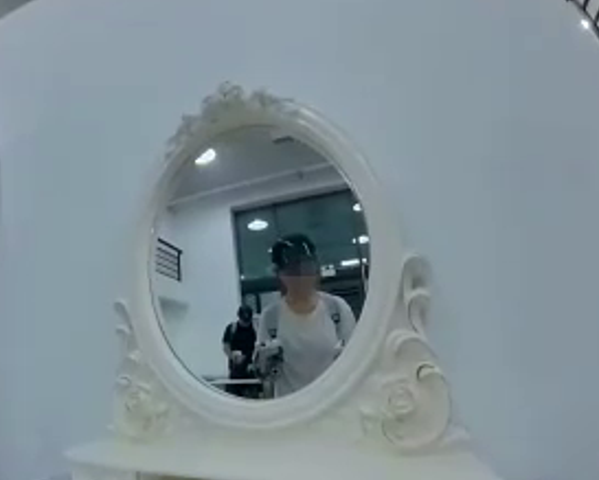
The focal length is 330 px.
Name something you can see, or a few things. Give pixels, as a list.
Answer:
- free-standing white backdrop panel (527,165)

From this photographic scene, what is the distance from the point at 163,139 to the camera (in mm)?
767

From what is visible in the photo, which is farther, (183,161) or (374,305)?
(183,161)

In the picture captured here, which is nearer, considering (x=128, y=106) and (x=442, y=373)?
(x=442, y=373)

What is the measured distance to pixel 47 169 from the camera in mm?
870

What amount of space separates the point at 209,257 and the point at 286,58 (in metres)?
0.481

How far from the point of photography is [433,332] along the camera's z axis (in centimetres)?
54.8

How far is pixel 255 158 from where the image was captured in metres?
0.717

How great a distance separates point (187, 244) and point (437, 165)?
0.509m

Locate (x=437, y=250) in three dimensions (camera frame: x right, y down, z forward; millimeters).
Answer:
(234, 12, 589)

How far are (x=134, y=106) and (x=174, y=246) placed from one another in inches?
17.10

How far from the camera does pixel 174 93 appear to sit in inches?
31.41

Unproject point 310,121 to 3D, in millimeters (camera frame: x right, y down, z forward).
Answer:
(27, -230, 678)

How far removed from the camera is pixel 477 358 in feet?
1.740

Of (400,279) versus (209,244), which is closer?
(400,279)

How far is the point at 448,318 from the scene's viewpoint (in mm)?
553

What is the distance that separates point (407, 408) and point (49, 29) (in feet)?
6.072

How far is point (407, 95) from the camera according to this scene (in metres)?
0.686
